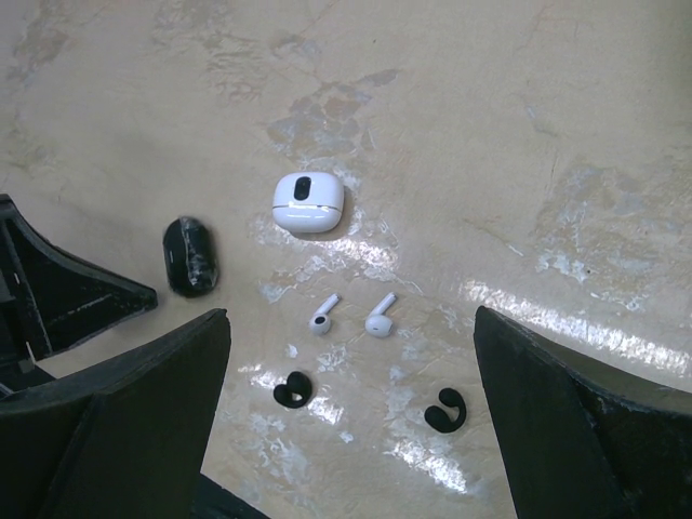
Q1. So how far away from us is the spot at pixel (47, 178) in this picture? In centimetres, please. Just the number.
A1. 42.6

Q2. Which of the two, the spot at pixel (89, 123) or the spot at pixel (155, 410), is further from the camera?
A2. spot at pixel (89, 123)

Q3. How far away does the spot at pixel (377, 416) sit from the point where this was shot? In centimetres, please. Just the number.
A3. 27.9

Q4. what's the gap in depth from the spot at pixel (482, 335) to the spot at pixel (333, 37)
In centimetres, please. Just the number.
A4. 22.0

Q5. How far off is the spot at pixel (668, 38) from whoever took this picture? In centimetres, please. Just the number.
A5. 27.5

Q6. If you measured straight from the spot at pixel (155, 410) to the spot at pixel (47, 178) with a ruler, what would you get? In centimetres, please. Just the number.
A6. 44.4

